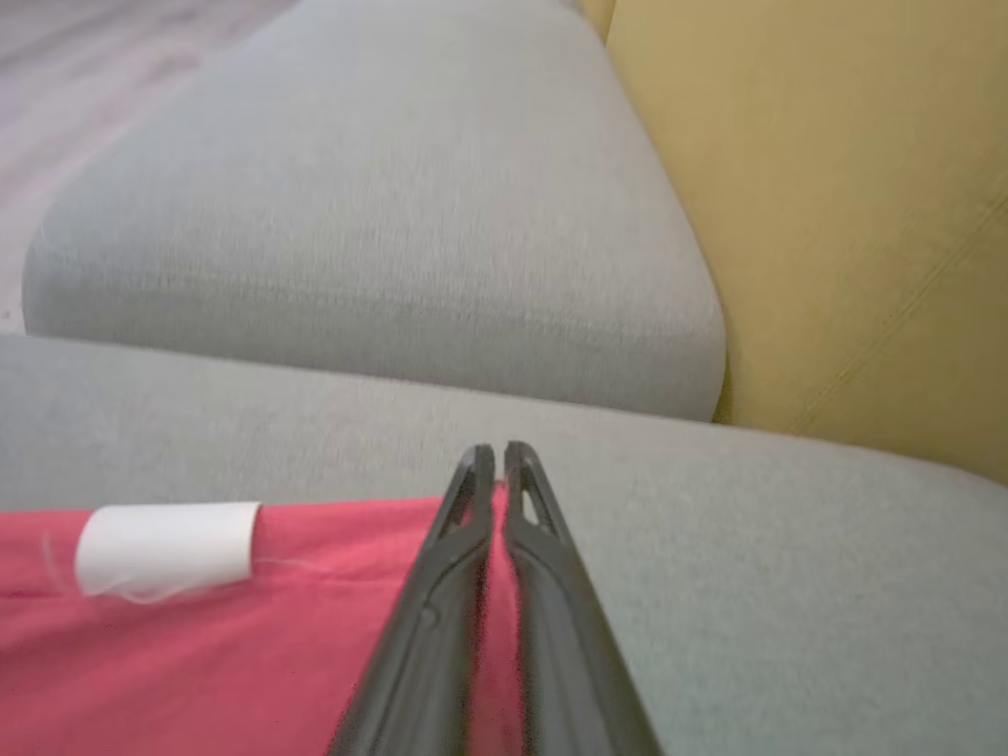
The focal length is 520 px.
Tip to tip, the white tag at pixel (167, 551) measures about 5.3 centimetres.
